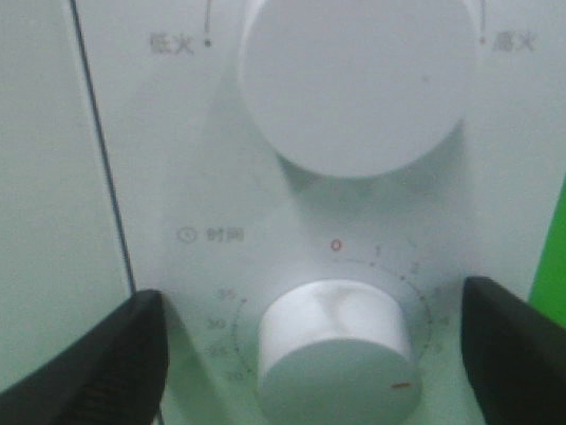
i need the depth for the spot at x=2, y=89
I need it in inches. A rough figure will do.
Depth: 4 in.
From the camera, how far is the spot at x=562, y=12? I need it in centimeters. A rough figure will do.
9 cm, roughly.
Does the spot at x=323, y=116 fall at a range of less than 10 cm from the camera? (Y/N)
Y
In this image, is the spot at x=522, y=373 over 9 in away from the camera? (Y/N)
N
